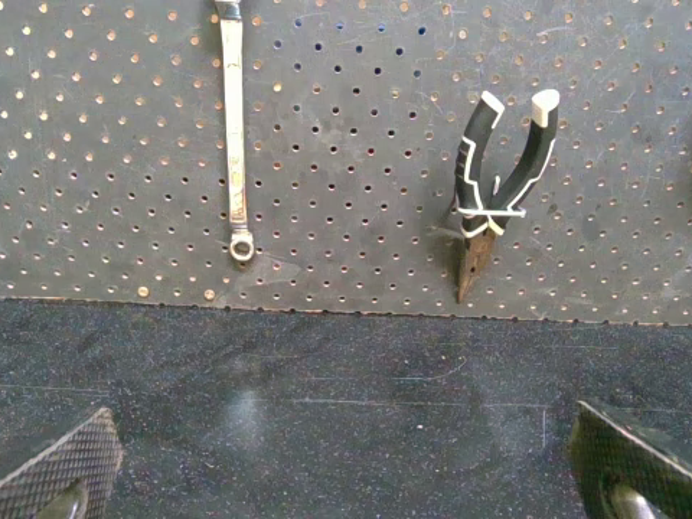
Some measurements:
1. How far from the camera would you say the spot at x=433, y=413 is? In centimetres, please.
29.7 centimetres.
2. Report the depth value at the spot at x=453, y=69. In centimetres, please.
30.9 centimetres.
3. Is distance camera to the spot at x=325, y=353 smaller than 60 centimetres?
Yes.
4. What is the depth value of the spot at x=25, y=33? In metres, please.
0.287 metres.
